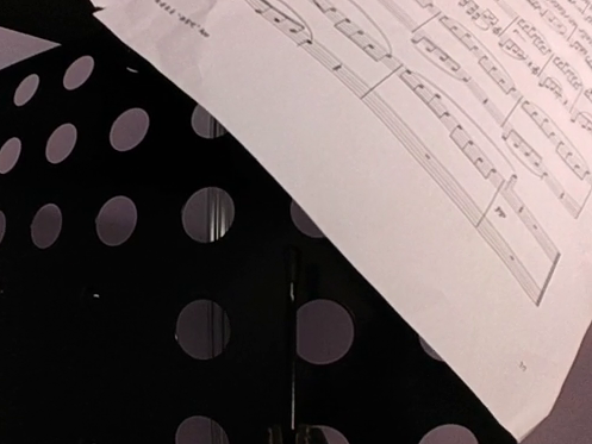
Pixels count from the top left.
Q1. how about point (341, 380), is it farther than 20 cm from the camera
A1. No.

